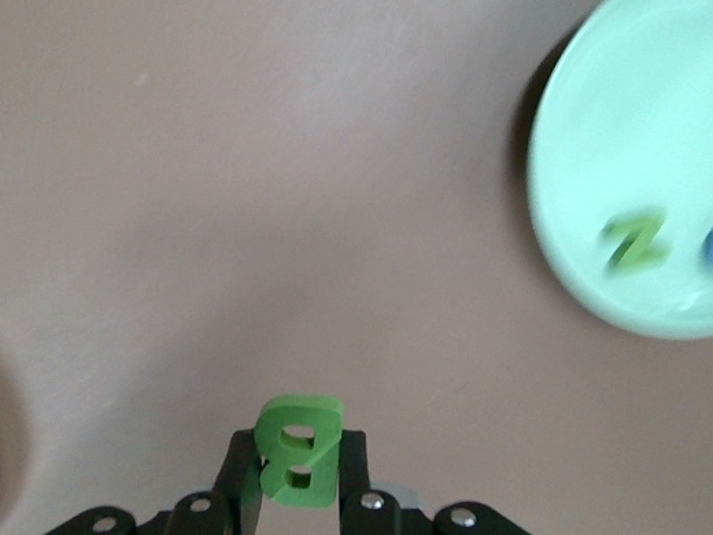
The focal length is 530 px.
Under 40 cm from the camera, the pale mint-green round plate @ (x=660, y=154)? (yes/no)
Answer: yes
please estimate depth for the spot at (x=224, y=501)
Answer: 11.7 cm
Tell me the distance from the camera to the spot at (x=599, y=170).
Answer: 30.4 cm
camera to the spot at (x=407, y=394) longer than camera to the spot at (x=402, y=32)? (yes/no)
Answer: yes
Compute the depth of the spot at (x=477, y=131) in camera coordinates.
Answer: 29.7 cm
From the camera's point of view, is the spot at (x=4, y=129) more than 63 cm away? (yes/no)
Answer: no
